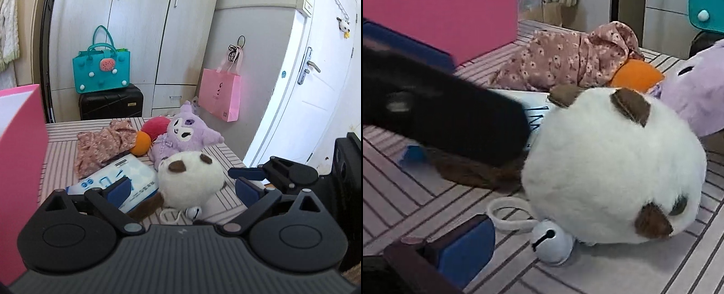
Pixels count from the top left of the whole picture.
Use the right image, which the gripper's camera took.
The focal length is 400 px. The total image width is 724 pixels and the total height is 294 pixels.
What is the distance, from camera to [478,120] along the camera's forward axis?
0.11m

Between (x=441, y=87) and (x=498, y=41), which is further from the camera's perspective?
(x=498, y=41)

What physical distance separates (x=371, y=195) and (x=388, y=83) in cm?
15.5

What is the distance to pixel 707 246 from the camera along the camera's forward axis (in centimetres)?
18.1

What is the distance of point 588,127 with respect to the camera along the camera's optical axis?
0.16m

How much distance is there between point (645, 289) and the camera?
0.16m

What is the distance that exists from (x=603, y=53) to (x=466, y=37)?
0.15m

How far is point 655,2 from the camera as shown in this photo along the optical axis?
107.2 centimetres

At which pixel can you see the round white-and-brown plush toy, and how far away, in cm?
[617,165], 14.8 cm

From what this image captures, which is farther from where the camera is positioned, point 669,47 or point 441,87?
point 669,47

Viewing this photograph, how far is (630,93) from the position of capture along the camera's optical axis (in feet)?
0.52

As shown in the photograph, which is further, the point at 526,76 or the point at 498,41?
the point at 498,41

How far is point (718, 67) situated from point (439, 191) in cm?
16.0

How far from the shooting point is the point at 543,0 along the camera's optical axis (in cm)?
130.5

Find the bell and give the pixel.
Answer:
[552, 241]

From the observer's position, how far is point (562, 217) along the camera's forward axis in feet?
0.55

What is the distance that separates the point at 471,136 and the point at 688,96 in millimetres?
112

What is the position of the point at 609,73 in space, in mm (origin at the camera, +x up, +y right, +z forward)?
(50, 45, 270)

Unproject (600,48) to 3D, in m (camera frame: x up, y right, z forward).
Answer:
(0.070, 0.040, 0.282)
